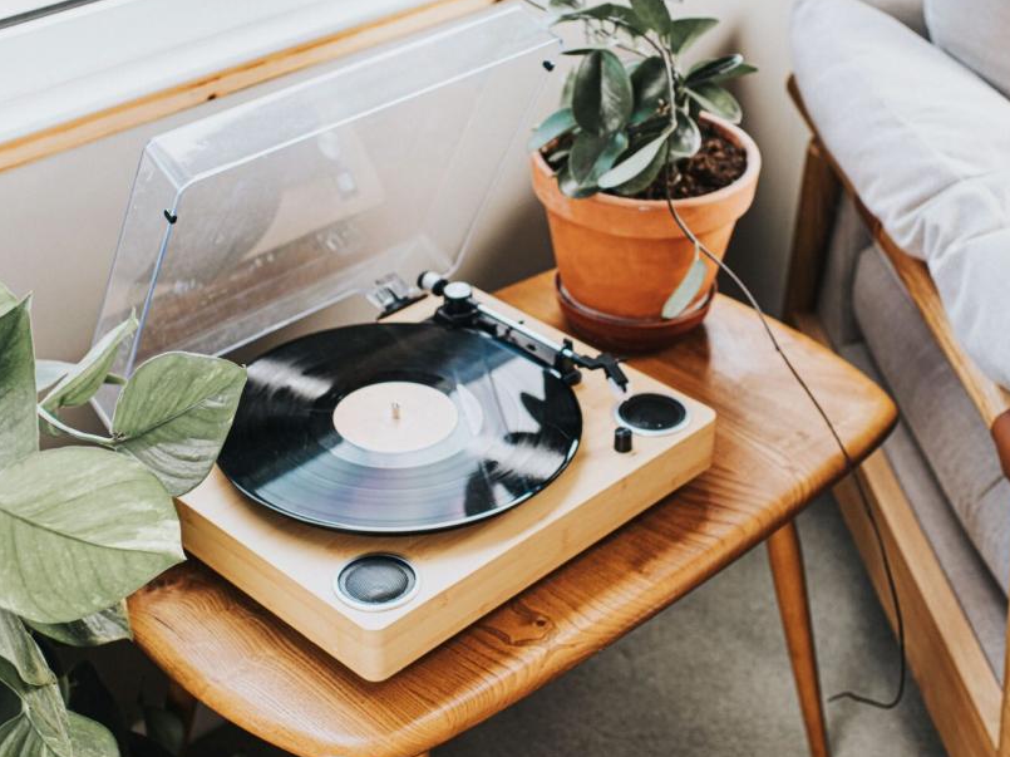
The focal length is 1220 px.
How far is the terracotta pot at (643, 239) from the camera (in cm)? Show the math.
Endpoints: (703, 114), (703, 318)
True size ≈ 19.5 cm
Size in the image = 318 − 114 = 204 px
Distance from the camera = focal length × true size / size in the image = 1220 × 19.5 / 204 = 116.6 cm
